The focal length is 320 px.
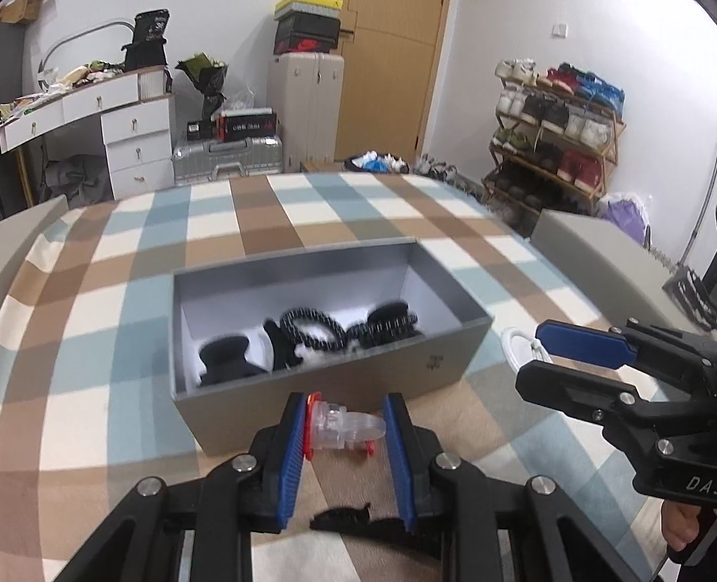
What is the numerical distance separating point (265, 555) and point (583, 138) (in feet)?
5.151

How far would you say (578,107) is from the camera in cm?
104.9

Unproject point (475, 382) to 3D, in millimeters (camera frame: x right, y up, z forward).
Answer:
(91, -68, 226)

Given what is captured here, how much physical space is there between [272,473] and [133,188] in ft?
5.505

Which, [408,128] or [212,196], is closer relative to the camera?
[212,196]

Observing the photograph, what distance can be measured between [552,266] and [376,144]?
203.1 centimetres

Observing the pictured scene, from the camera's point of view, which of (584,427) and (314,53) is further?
(314,53)

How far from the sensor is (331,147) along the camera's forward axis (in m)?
1.547

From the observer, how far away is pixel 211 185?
1.530 feet

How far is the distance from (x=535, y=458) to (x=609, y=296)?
319 millimetres

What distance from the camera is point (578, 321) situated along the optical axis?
1.041 feet

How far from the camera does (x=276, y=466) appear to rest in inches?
2.72

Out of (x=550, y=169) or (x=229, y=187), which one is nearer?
(x=229, y=187)

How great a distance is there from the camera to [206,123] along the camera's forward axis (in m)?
1.174

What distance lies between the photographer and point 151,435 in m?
0.152

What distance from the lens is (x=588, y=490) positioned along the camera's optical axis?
15.3 cm

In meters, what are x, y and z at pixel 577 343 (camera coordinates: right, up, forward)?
(0.117, -0.025, 0.139)
